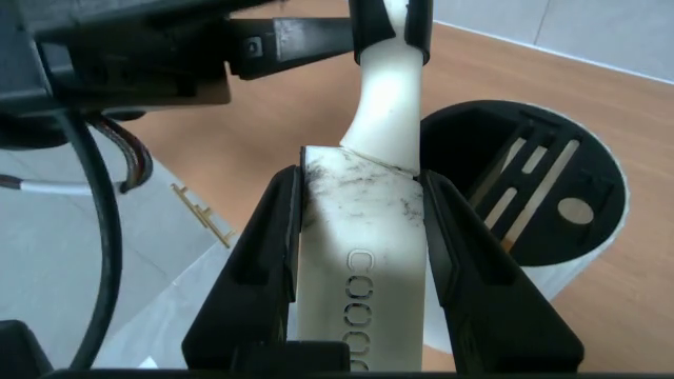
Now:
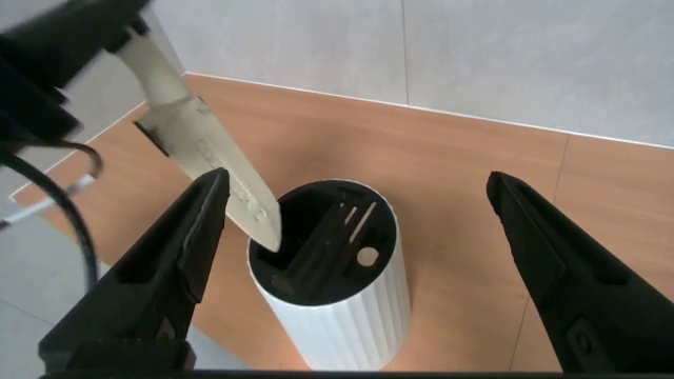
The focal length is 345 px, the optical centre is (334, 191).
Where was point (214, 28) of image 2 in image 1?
out of view
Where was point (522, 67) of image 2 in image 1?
out of view
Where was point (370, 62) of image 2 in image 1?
out of view
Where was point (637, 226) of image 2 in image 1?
out of view
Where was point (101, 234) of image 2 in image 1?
[163, 138]
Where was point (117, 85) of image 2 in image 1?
out of view
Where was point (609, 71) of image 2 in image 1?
out of view
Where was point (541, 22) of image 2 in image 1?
out of view
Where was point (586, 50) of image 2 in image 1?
out of view
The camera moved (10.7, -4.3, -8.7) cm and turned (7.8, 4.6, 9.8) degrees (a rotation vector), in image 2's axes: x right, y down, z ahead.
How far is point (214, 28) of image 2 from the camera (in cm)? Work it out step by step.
In image 1: out of view, so can't triangulate
Depth by eye ~ 93.5 cm
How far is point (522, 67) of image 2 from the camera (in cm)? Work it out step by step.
In image 1: out of view, so can't triangulate
Depth by eye ~ 58.6 cm
